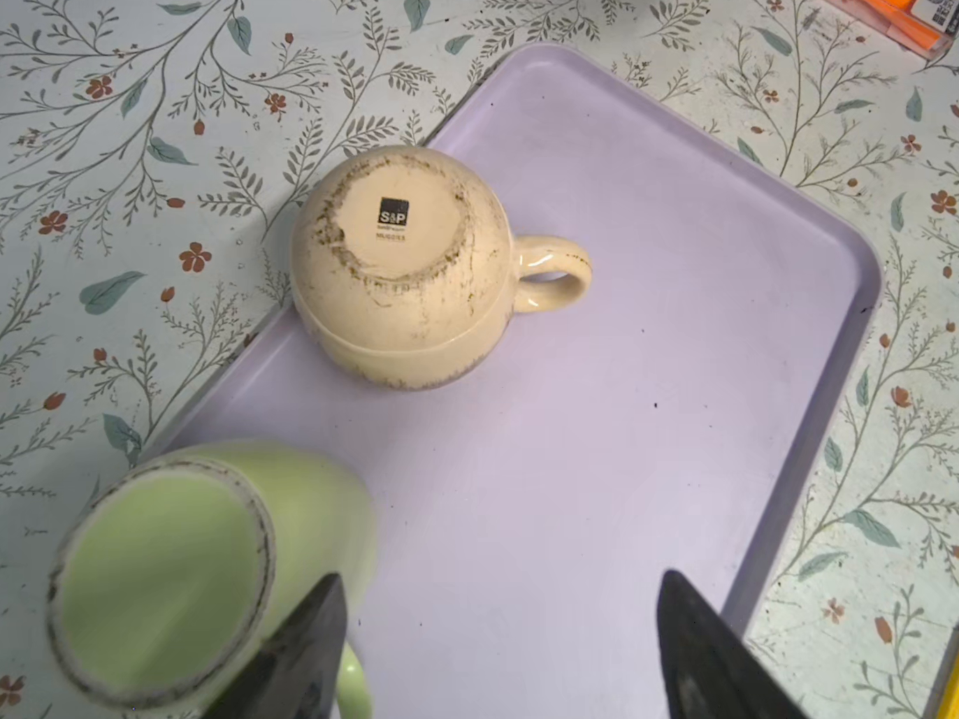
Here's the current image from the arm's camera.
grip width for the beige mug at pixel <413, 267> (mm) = 93
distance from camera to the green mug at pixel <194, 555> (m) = 0.13
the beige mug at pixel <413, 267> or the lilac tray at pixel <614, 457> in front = beige mug
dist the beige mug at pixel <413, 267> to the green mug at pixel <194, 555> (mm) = 105
